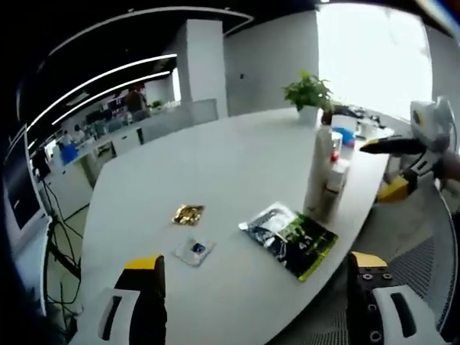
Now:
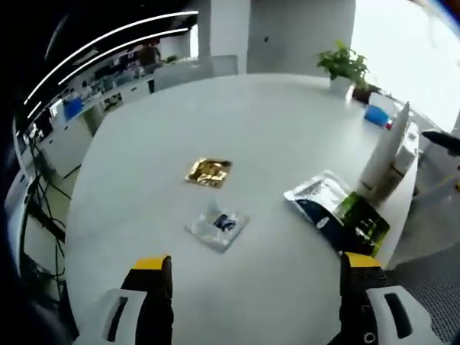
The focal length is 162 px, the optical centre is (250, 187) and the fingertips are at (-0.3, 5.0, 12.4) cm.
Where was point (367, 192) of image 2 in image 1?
[311, 213]
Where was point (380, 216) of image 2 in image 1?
[327, 230]
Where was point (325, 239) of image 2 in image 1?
[272, 255]
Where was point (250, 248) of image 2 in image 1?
[216, 266]
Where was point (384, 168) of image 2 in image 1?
[318, 190]
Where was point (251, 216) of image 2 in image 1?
[216, 243]
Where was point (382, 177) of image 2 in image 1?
[319, 198]
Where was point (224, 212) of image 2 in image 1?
[198, 242]
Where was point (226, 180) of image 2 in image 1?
[200, 220]
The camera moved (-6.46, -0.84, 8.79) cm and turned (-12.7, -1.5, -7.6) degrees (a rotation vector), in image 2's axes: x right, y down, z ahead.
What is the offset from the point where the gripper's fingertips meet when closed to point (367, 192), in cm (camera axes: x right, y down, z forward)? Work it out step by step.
In image 1: (311, 213)
Lens distortion: too large to triangulate
Depth by eye ≈ 21.2 cm
Right of the camera ≈ 18.8 cm
Down from the camera ≈ 0.8 cm
From the fingertips = (right, down, depth) − fingertips = (18.8, 0.8, 21.2) − (-0.3, 5.0, 12.4) = (19.1, -4.2, 8.8) cm
Between the fingers? no
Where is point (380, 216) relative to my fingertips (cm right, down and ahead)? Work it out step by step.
In image 1: (327, 230)
Lens distortion: too large to triangulate
Depth by eye ≈ 20.1 cm
Right of the camera ≈ 21.4 cm
Down from the camera ≈ 4.8 cm
From the fingertips = (right, down, depth) − fingertips = (21.4, 4.8, 20.1) − (-0.3, 5.0, 12.4) = (21.7, -0.2, 7.7) cm
Between the fingers? no
